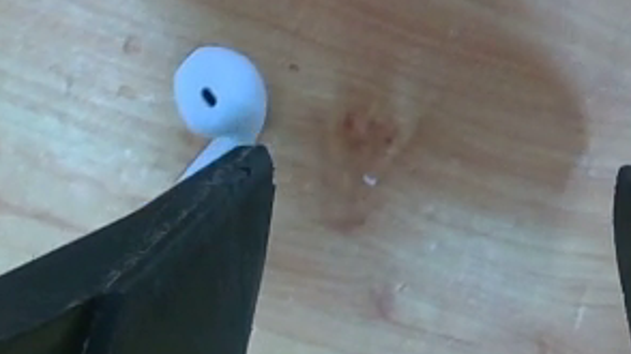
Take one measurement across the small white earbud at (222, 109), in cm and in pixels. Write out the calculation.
Physical size: about 1.6 cm
Endpoints: (181, 114), (266, 104)
Apparent size = sqrt((266 - 181)^2 + (114 - 104)^2) = 86 px
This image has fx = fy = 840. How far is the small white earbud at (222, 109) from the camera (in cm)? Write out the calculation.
Depth = focal length * physical size / apparent size = 840 * 1.6 / 86 = 15.6 cm
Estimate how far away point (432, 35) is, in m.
0.157
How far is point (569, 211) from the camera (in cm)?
17.0
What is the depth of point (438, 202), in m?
0.166
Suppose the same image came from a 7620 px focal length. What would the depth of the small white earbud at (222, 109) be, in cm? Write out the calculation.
Depth = focal length * physical size / apparent size = 7620 * 1.6 / 86 = 141.8 cm
